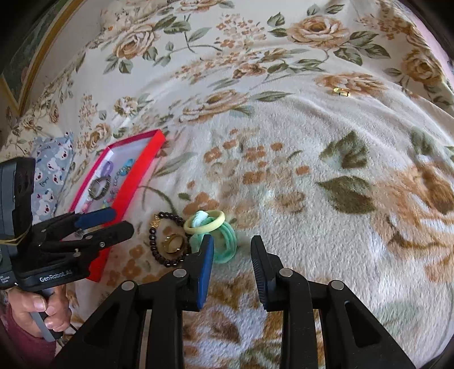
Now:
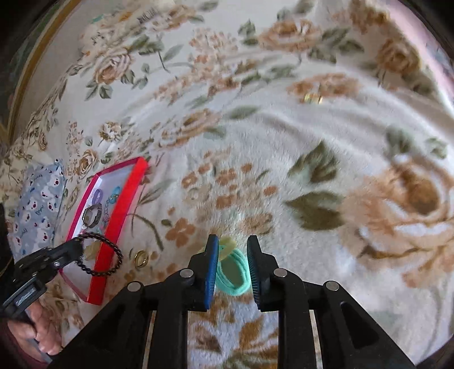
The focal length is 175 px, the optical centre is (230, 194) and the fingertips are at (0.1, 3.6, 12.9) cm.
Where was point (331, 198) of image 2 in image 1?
[363, 184]
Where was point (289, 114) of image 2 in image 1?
[319, 102]
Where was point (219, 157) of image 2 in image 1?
[247, 135]
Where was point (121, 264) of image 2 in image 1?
[126, 239]
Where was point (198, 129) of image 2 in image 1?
[223, 106]
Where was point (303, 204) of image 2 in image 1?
[336, 187]
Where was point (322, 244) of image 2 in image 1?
[355, 228]
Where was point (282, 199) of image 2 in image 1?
[314, 180]
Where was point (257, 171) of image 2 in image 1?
[288, 150]
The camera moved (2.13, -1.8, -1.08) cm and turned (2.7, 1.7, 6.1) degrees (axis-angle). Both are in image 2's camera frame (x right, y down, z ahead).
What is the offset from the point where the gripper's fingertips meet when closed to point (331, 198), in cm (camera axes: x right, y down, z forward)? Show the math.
In image 1: (363, 184)
Lens distortion: too large to triangulate
Depth by eye ~ 13.2 cm
Right of the camera ~ 8.6 cm
Down from the camera ~ 0.3 cm
From the fingertips = (right, down, depth) - fingertips = (8.6, 0.3, 13.2) - (0.1, 3.6, 12.9) = (8.5, -3.3, 0.3) cm
Would closing now pinch that exact spot? no
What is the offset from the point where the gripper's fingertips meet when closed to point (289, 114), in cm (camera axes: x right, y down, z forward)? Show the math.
In image 1: (319, 102)
Lens distortion: too large to triangulate
Depth by eye ~ 21.5 cm
Right of the camera ~ 8.2 cm
Down from the camera ~ -11.1 cm
From the fingertips = (right, down, depth) - fingertips = (8.2, -11.1, 21.5) - (0.1, 3.6, 12.9) = (8.1, -14.7, 8.6) cm
Would closing now pinch that exact spot? no
